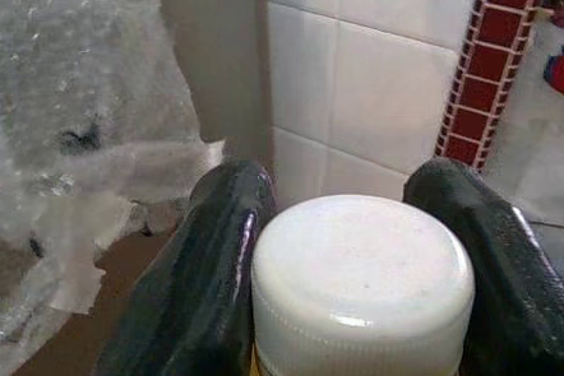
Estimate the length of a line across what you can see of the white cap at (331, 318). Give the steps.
Real size ≈ 2.6 cm
Opposite edges: (254, 318), (468, 318)
Size in pixels = 468 - 254 = 214 px
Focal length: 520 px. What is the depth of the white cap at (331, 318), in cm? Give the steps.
Depth = focal length * real size / size in pixels = 520 * 2.6 / 214 = 6.3 cm
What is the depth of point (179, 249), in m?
0.067
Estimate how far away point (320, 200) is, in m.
0.078
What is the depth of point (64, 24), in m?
0.302
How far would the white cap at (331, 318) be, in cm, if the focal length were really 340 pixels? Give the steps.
Depth = focal length * real size / size in pixels = 340 * 2.6 / 214 = 4.1 cm
